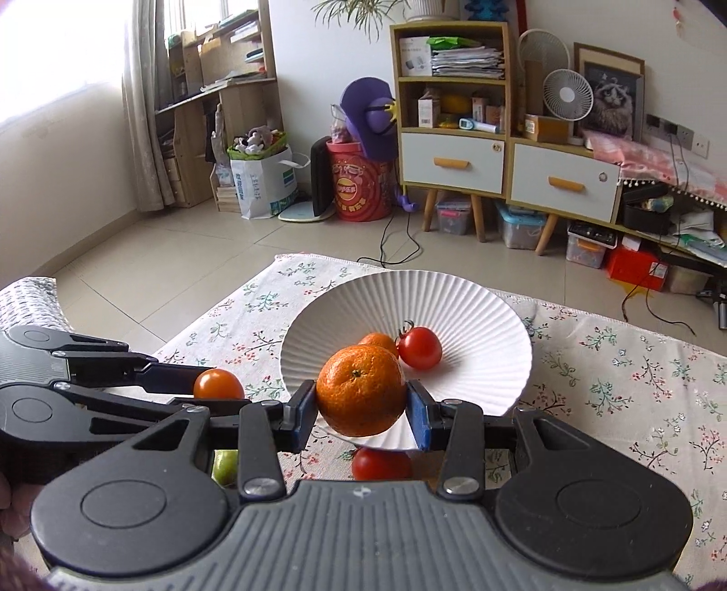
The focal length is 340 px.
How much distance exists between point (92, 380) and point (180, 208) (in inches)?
87.03

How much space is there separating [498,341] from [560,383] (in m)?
0.075

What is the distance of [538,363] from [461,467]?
270 mm

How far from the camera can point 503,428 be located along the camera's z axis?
85 millimetres

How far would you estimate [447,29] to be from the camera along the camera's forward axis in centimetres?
78.5

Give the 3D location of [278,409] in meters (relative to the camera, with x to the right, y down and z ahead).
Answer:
(-0.026, 0.032, 0.101)

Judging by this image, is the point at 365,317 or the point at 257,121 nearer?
the point at 365,317

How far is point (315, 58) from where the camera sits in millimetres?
1253

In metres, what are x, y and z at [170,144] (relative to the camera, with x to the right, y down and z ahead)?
(-1.219, -1.056, 1.732)

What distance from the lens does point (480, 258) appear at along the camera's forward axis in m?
1.108

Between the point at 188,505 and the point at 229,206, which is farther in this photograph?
the point at 229,206

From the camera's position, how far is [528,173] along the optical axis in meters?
0.926

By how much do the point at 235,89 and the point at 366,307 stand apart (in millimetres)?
1616

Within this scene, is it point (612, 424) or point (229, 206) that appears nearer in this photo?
point (612, 424)

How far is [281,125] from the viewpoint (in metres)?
1.597

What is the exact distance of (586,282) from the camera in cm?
94.2

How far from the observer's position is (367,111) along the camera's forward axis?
3.669 feet

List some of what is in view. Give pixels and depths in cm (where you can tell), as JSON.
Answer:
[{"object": "red tomato", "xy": [380, 463], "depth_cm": 20.4}, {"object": "green fruit", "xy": [225, 467], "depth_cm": 21.5}, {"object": "grey cushion", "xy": [27, 304]}]
